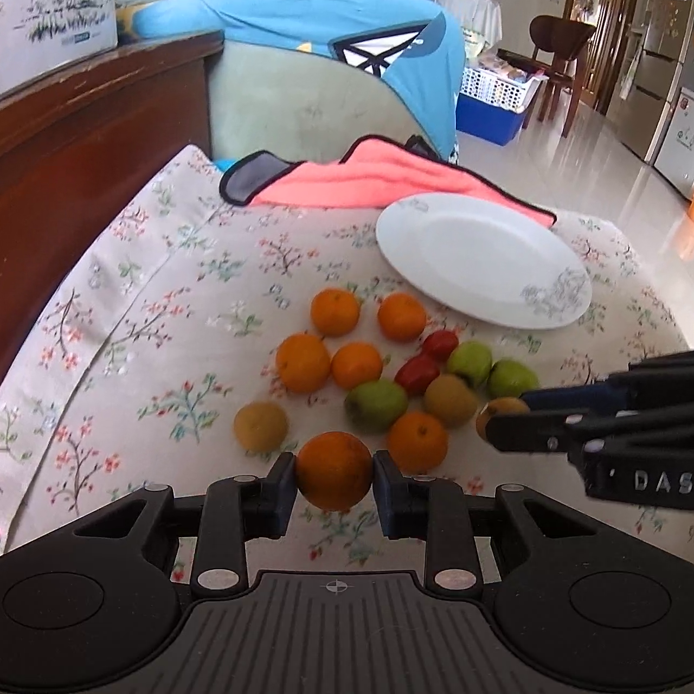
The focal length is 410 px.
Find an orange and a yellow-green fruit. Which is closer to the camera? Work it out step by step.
Orange: pixel (335, 464), depth ≈ 13.5 cm
Yellow-green fruit: pixel (260, 425), depth ≈ 20.2 cm
Depths: 13.5 < 20.2
Closer: orange
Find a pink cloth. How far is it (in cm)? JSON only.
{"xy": [378, 173], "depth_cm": 38.8}
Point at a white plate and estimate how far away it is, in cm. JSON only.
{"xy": [480, 257], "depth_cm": 34.2}
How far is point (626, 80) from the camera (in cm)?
207.9
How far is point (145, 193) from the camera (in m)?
0.32
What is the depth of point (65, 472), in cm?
19.3
